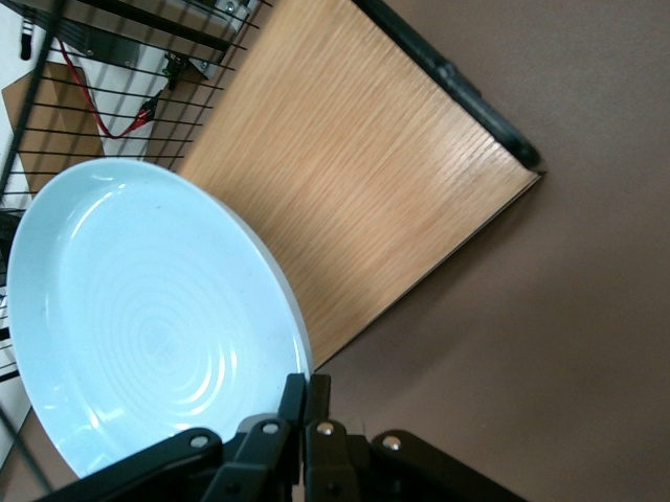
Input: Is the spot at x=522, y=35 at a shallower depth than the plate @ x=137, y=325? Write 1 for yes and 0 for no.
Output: 0
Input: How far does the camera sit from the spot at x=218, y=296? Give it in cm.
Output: About 18.4 cm from the camera.
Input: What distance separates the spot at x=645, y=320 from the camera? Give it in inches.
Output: 11.5 in, roughly.
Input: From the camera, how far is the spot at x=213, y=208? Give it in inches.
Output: Looks like 6.7 in.
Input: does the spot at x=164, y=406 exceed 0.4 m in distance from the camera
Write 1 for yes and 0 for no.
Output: 0
